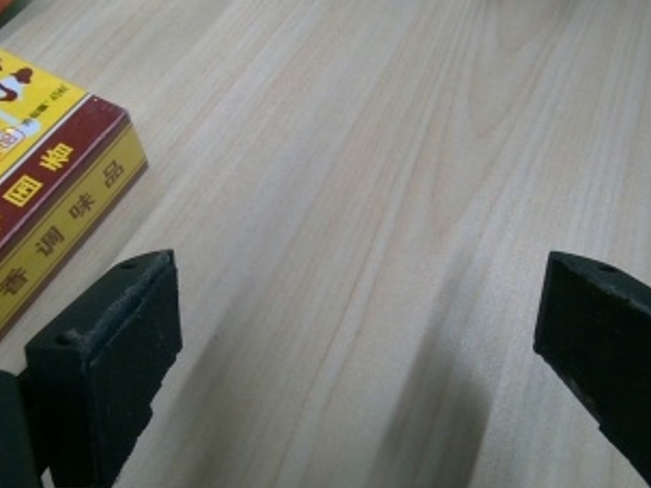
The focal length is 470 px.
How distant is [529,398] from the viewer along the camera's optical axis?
0.384ft

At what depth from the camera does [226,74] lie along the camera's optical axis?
154 mm

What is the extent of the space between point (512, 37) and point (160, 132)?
13.2 cm

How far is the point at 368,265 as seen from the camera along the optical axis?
0.129m

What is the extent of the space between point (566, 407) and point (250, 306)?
8.4 cm

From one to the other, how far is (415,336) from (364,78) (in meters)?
0.089

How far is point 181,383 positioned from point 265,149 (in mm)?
72

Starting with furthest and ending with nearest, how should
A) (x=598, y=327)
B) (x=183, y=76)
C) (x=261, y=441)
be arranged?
(x=183, y=76) > (x=261, y=441) > (x=598, y=327)

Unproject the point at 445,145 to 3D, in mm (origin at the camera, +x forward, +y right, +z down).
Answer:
(150, 38, -32)

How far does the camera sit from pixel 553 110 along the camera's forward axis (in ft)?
0.529

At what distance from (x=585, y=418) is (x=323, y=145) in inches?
4.05

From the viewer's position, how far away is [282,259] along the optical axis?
0.127 metres

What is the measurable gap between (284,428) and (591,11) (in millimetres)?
195

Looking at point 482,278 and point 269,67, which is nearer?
point 482,278

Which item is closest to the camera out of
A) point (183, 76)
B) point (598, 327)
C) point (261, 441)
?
point (598, 327)

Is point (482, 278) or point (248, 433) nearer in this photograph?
point (248, 433)

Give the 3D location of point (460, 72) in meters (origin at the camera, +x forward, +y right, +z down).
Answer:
(0.165, 0.048, -0.060)

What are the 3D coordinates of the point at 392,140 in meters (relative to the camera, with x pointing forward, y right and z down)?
(0.149, 0.021, -0.033)

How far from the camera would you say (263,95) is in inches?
5.98

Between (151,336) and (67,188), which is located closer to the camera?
(151,336)

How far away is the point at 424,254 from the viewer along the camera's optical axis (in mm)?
132

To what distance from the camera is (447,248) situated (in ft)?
0.439

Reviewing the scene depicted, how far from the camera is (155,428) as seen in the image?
10.6cm
